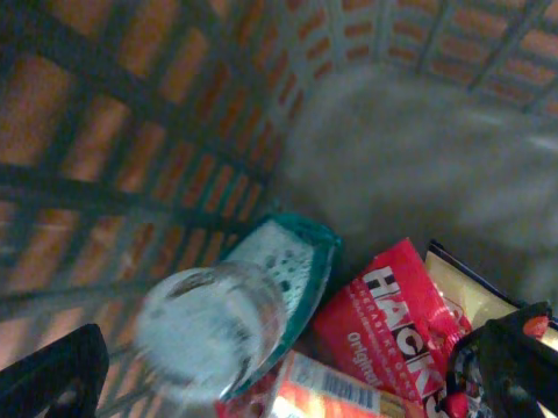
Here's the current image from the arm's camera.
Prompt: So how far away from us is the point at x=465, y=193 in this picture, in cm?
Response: ~26.2 centimetres

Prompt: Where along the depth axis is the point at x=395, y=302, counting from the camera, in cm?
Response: ~22.6 centimetres

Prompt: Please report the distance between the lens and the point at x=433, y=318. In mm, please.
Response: ~216 millimetres

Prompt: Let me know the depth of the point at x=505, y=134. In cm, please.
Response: ~25.7 centimetres

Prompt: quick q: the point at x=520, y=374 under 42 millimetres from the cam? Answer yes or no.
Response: no

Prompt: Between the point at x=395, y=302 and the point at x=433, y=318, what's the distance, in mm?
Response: ~23 millimetres

